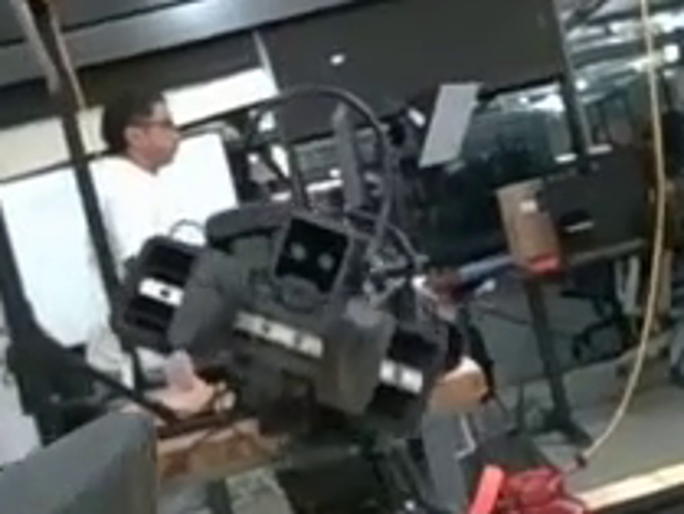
**I need to know: is the spot at pixel (x=587, y=119) nearer the camera than the spot at pixel (x=139, y=276) is? True or false?**
False.

**Work out how far the spot at pixel (x=90, y=509) is from the spot at pixel (x=430, y=80). Use m.**
4.62

**How far back from the lens is the spot at pixel (x=531, y=342), in m?**
4.91

**What's the z-distance of the spot at pixel (x=453, y=70) from the camera, in m?**
4.63

